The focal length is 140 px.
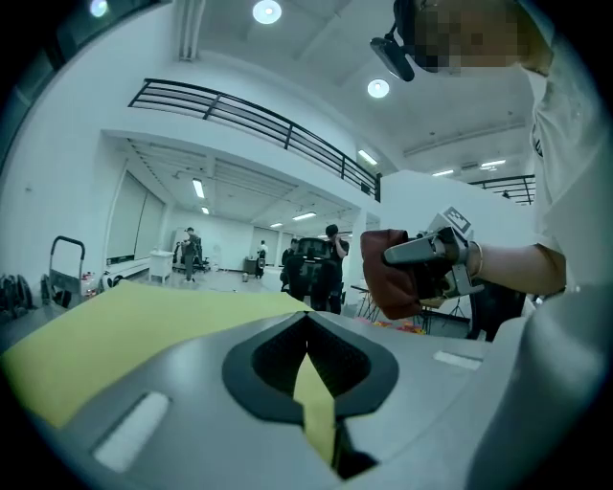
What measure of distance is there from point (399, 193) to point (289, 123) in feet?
10.999

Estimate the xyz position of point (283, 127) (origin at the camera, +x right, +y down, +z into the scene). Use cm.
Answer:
(-46.0, -231.0, 244.8)

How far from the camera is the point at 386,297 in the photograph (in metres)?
0.204

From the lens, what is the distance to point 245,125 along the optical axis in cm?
206.5

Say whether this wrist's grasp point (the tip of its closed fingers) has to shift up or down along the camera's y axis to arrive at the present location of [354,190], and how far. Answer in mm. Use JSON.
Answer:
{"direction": "up", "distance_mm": 1319}

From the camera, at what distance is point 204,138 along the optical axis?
5.277 feet

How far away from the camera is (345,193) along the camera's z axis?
3157 millimetres

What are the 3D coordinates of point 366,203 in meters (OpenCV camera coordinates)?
(1.614, -1.046, 3.638)

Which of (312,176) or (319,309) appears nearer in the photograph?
(319,309)

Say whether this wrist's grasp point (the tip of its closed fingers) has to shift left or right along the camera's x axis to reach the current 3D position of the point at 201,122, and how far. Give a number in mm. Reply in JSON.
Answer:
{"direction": "left", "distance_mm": 1595}

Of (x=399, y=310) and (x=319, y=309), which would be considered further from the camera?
(x=319, y=309)

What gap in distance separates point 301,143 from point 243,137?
1.215 meters

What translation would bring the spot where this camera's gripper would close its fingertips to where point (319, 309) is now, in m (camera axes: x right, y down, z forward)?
(0.130, 0.637, 1.290)

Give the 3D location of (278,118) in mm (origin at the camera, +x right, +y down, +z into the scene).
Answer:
(-555, -2499, 2354)

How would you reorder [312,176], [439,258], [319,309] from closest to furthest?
[439,258] < [319,309] < [312,176]

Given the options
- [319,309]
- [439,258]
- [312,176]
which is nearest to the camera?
[439,258]

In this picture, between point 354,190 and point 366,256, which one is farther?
point 354,190

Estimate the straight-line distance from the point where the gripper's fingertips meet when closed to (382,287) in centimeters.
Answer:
15.2

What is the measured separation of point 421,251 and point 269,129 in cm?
322.7

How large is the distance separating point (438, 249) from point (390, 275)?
0.091 meters

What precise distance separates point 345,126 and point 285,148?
2710 millimetres

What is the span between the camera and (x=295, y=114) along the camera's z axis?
2744 millimetres

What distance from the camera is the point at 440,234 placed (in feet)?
0.624

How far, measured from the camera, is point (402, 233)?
0.224 m

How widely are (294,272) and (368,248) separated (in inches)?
47.65

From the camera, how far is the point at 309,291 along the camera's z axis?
1.380 m

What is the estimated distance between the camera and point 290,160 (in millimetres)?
2384
